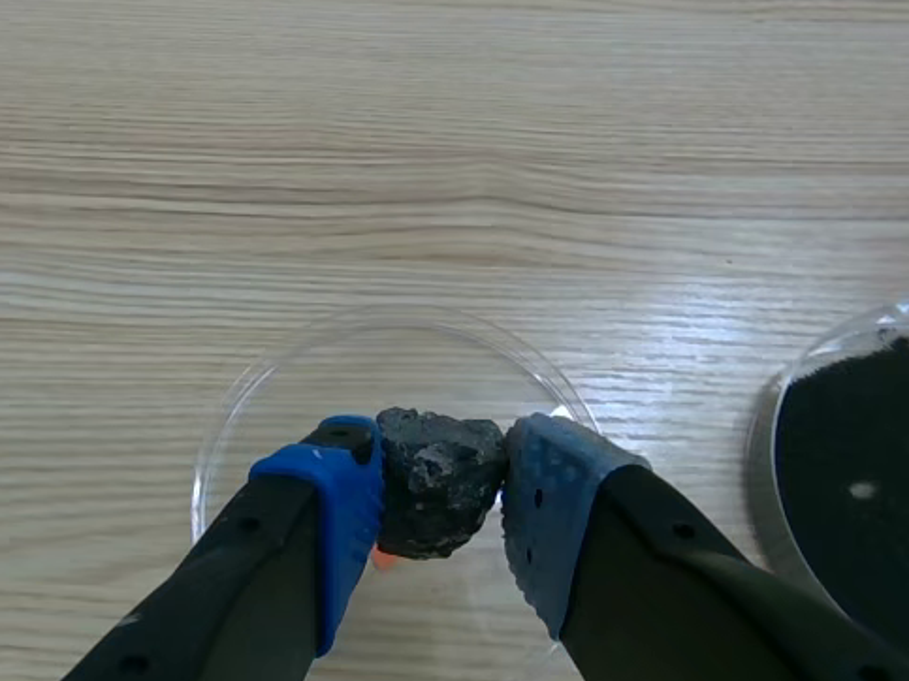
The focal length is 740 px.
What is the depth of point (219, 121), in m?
0.208
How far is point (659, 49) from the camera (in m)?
0.215
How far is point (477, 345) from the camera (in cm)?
18.7
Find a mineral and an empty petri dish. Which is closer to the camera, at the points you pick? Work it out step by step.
Mineral: at (439, 478), depth ≈ 14.5 cm
Empty petri dish: at (264, 401), depth ≈ 18.2 cm
Depths: 14.5 < 18.2
Answer: mineral
